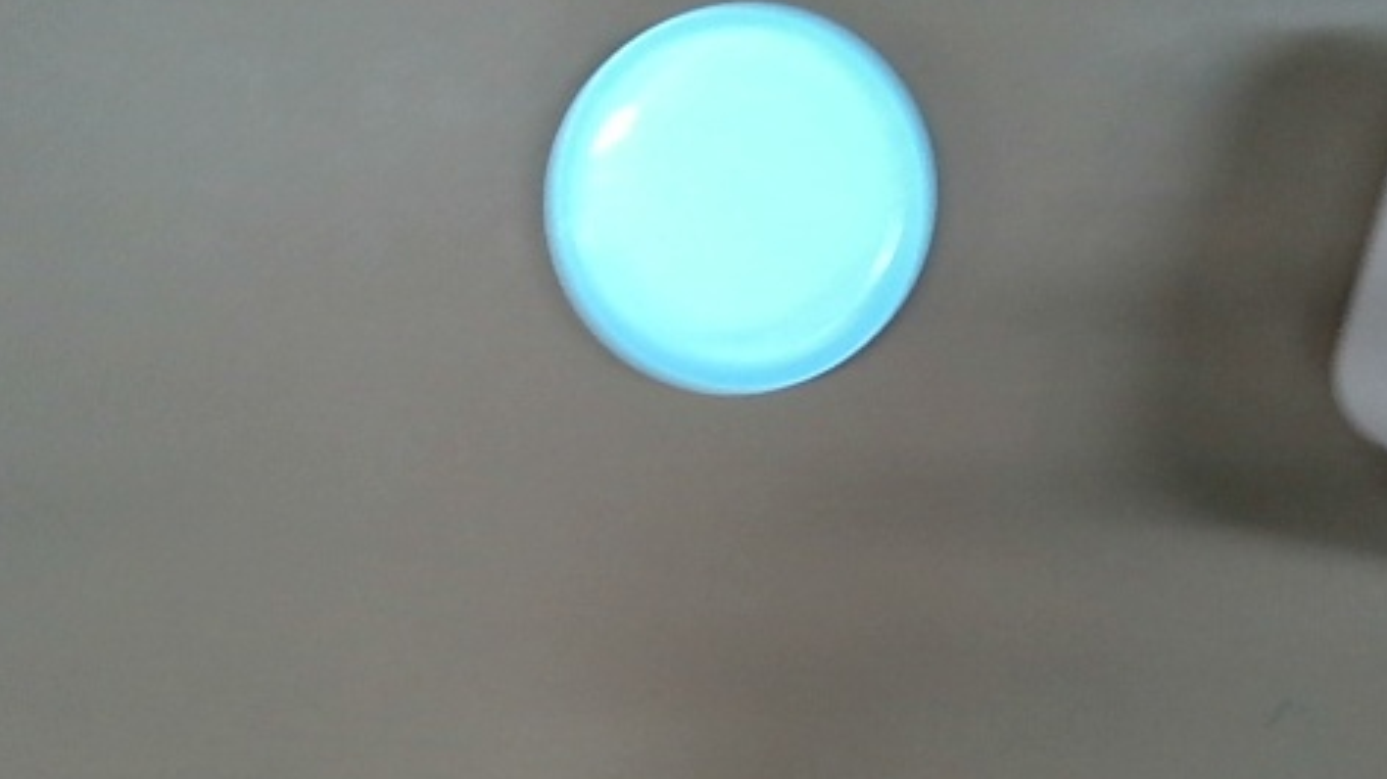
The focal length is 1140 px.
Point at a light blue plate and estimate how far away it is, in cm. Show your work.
Location: (741, 163)
Edge pixels: (740, 4), (740, 392)
Span in pixels = 392 - 4 = 388 px
True span ≈ 18.7 cm
Depth = focal length × true span / span in pixels = 1140 × 18.7 / 388 = 54.9 cm
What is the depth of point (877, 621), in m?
0.623
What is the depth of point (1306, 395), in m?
0.593
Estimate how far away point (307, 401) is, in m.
0.598
